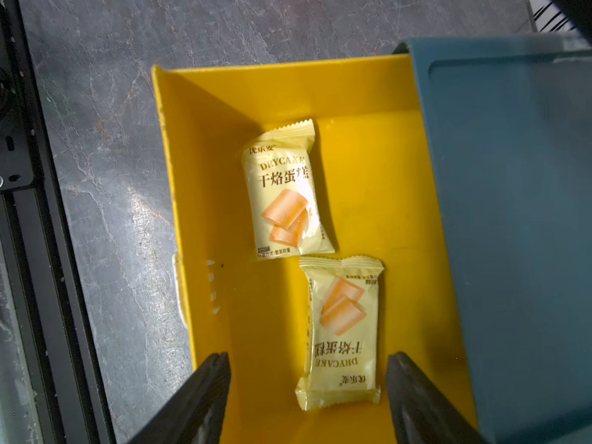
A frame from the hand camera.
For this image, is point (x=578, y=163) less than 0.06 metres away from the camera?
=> no
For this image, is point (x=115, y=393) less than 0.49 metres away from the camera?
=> yes
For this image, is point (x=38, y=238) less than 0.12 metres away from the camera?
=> no
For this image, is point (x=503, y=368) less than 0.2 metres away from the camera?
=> yes
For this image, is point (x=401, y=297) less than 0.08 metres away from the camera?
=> no
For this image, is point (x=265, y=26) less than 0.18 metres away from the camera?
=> no
